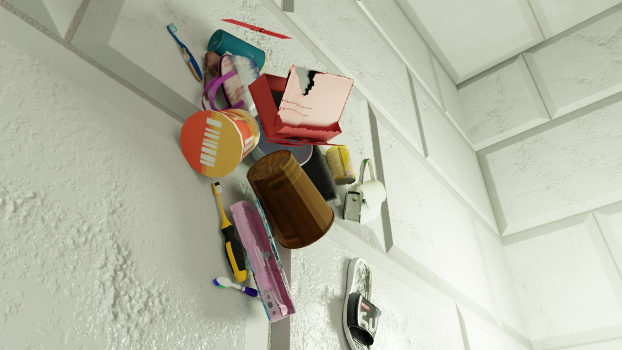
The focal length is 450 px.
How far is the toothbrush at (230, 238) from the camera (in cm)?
83.0
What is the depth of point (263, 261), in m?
0.811
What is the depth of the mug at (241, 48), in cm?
104.3
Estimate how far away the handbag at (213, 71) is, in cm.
97.3
